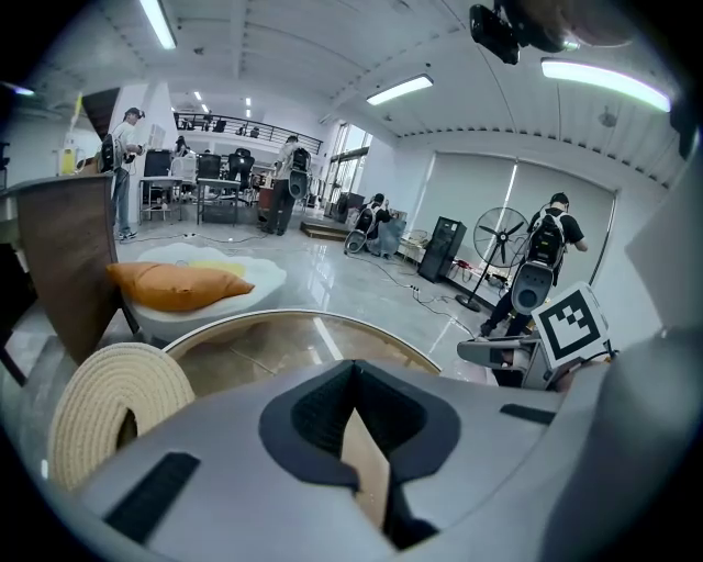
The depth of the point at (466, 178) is 242.6 cm.
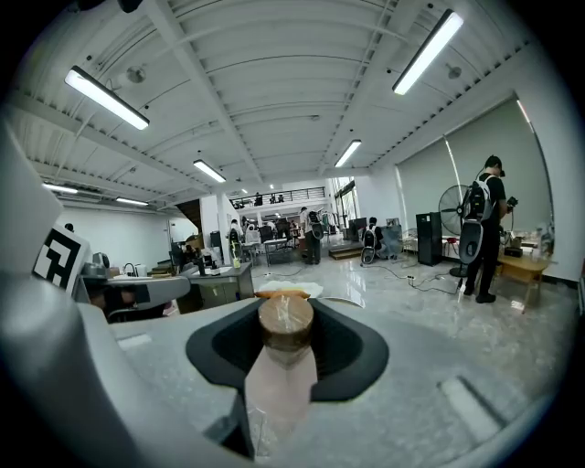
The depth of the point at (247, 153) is 253.3 cm.
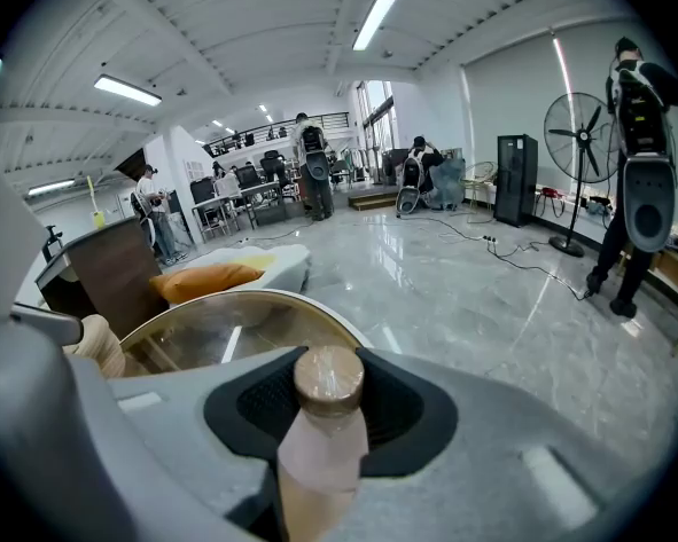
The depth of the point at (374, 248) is 149.3 cm.
